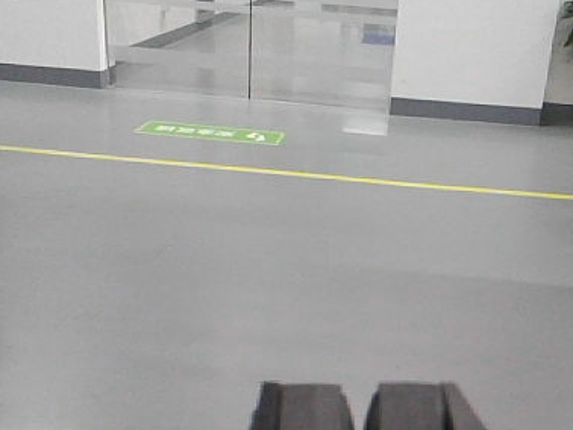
The depth offset of the spot at pixel (560, 211) relative to the spot at pixel (238, 239) is 40 cm.
The distance from the camera to the spot at pixel (187, 259) is 245 cm.
From the viewpoint of this photo, the spot at pixel (34, 397) is 172 cm away.
Along the camera's viewing axis, the spot at pixel (570, 229) is 282 cm out.
The spot at pixel (464, 233) sits 274 cm from the camera.
From the lens, the spot at pixel (278, 306) is about 216 cm away.
